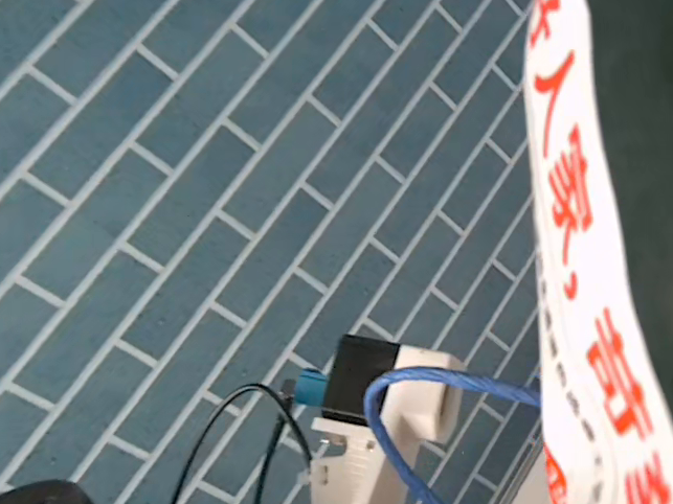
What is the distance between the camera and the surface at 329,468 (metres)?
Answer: 0.279 m.
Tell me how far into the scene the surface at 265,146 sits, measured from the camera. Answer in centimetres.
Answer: 67.9 cm.
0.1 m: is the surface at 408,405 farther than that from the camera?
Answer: Yes.
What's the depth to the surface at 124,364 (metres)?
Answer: 0.666 m.
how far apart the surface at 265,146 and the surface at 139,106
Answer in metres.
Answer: 0.099 m.
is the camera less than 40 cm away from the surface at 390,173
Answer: No.
